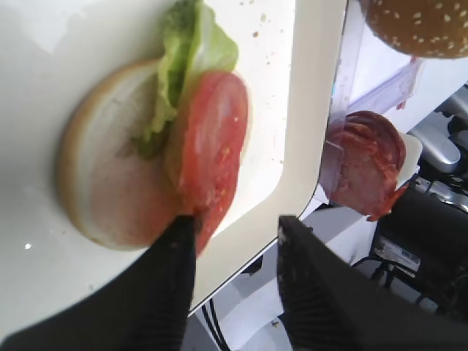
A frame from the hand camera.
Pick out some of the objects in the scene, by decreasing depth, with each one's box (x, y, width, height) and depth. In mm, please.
- red salami slice: [331, 130, 67, 87], 233 mm
- clear plastic container: [314, 0, 108, 203], 194 mm
- sesame burger bun: [367, 0, 101, 58], 170 mm
- sesame burger bun: [58, 60, 121, 190], 138 mm
- red tomato slice: [165, 71, 84, 183], 125 mm
- green lettuce leaf: [133, 0, 105, 159], 124 mm
- white tray: [0, 0, 346, 341], 112 mm

